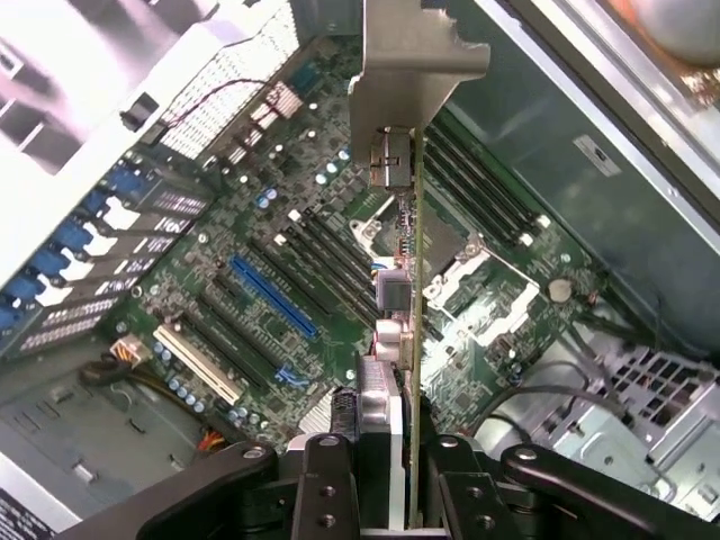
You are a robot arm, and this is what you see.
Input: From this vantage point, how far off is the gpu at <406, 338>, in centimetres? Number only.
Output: 13.2
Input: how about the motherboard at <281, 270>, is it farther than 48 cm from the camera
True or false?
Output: false
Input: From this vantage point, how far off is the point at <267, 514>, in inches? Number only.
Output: 3.7
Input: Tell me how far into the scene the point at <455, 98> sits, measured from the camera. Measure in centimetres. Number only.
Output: 33.6
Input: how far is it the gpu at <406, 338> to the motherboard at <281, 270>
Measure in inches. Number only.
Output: 9.3
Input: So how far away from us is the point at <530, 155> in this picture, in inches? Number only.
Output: 12.3
